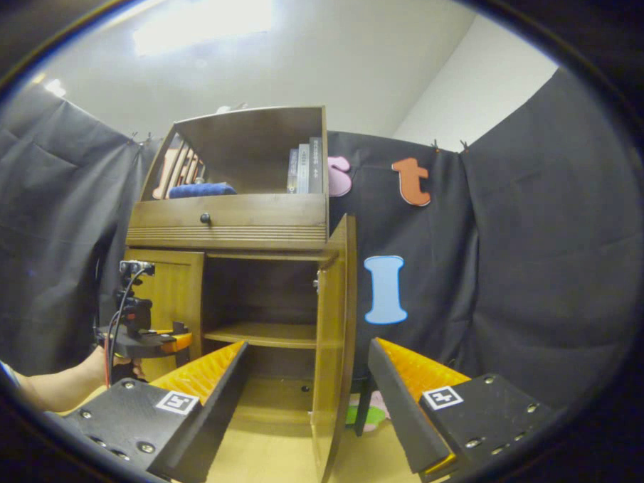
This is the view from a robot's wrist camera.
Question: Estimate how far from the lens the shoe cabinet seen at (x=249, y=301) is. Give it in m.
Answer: About 0.78 metres.

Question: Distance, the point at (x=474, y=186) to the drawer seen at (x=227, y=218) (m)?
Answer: About 1.14 metres.

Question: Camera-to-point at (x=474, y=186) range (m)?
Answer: About 0.96 metres.

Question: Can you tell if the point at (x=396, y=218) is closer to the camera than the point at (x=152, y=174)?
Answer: No.

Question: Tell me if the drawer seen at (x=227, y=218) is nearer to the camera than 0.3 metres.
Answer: No.

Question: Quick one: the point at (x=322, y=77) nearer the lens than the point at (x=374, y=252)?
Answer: No.

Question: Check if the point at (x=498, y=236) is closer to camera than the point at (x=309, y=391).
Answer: No.

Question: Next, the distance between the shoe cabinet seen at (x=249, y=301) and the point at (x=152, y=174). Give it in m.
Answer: About 0.62 metres.

